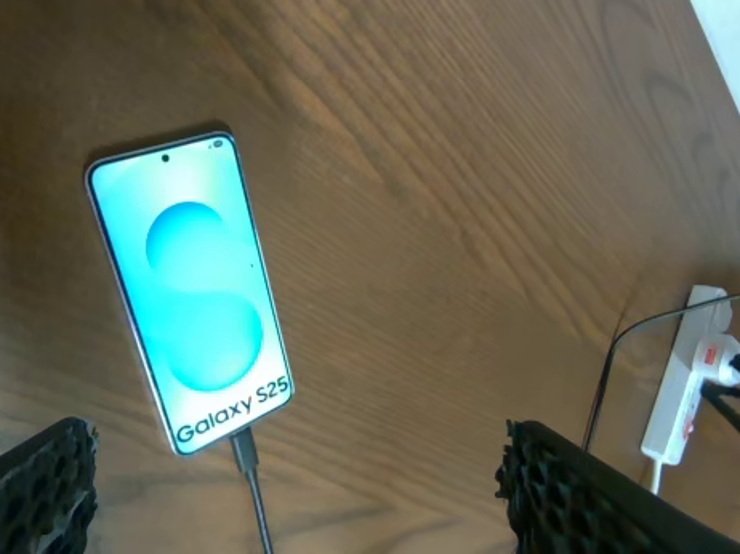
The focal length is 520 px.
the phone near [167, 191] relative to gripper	2.2 inches to the left / 0.1 inches up / 5.8 inches forward
